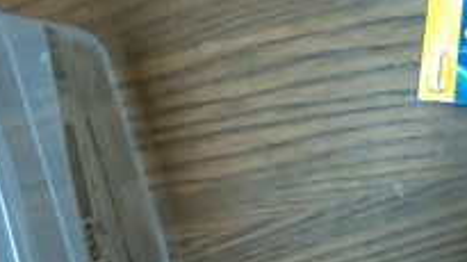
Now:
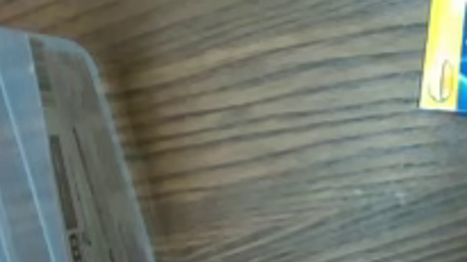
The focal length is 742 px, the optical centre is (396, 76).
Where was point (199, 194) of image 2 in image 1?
[196, 186]
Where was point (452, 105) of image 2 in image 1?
[449, 97]
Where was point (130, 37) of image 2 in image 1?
[127, 28]
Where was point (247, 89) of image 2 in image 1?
[243, 81]
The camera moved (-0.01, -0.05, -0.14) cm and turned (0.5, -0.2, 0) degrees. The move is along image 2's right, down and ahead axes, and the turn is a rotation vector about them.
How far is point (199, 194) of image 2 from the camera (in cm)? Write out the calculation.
Match in image 1: (196, 186)
Lens distortion: small
Without the rotation = (196, 186) rotated by (-0.5, 0.2, 0) degrees = (199, 193)
Parallax in y = 193 − 194 = -1 px, too small to triangulate
Depth by eye ≈ 29.2 cm
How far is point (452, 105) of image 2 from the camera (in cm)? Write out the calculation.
Match in image 1: (449, 97)
Lens distortion: small
Without the rotation = (449, 97) rotated by (-0.5, 0.2, 0) degrees = (452, 103)
Parallax in y = 103 − 105 = -2 px, too small to triangulate
Depth by eye ≈ 25.0 cm
